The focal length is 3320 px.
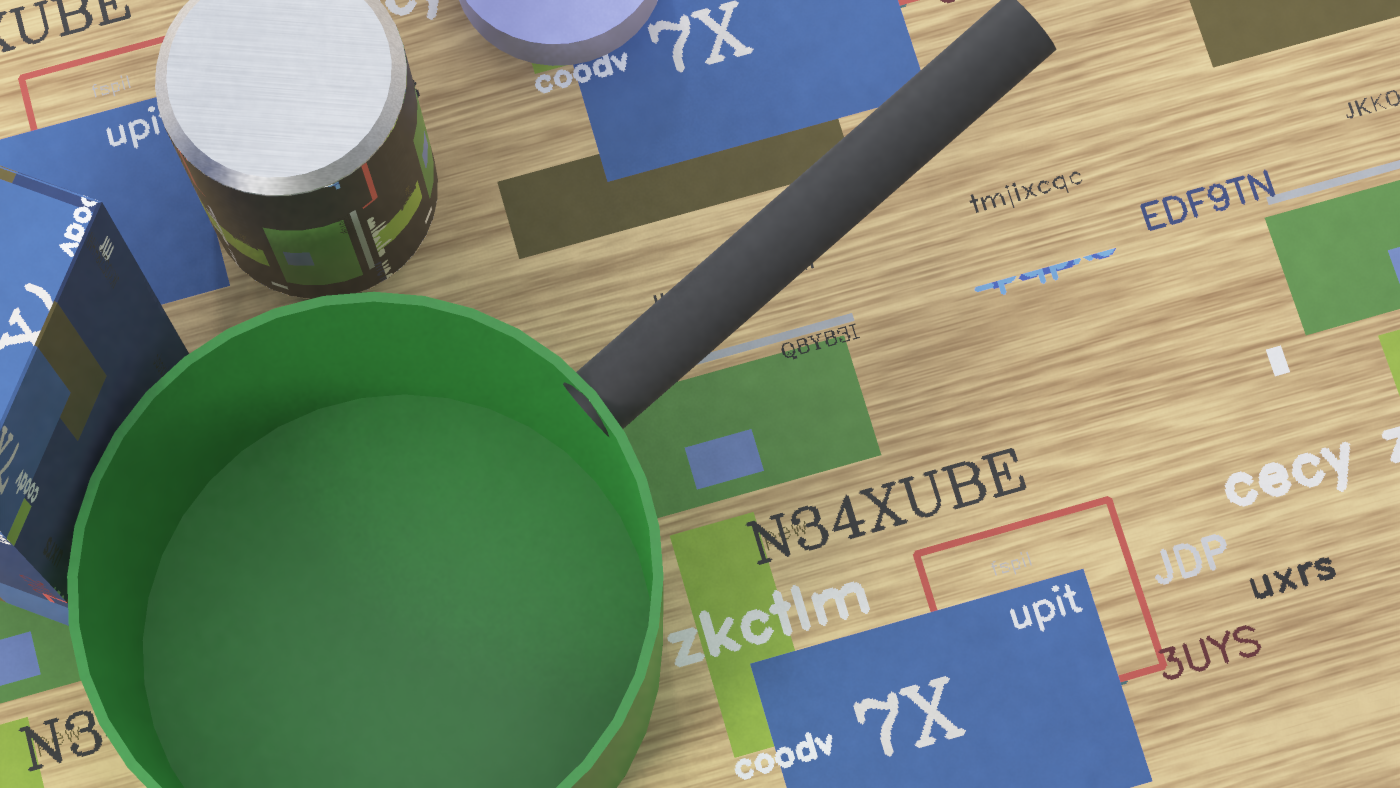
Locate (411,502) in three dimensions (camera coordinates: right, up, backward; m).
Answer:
(-0.091, -0.034, -1.044)

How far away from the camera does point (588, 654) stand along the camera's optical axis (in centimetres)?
103.0

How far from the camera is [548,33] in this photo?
107.0cm

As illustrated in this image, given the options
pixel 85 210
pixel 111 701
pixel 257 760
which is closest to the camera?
pixel 85 210

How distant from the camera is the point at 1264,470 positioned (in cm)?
104.7

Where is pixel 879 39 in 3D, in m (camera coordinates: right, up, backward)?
(0.059, 0.116, -1.089)

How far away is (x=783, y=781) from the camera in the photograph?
1.023 meters

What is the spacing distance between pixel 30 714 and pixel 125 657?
4.8 centimetres

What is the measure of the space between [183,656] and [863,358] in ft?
0.767

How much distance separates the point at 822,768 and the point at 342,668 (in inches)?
5.98

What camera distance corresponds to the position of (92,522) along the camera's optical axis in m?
0.956

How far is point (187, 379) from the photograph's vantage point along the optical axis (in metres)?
0.969

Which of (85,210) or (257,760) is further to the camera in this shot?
(257,760)

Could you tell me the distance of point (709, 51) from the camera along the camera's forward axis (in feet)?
3.570

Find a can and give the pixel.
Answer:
(300, 138)

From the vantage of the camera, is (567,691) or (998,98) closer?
(998,98)

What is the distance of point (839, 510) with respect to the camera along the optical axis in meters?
1.046

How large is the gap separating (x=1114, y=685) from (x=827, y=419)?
123mm
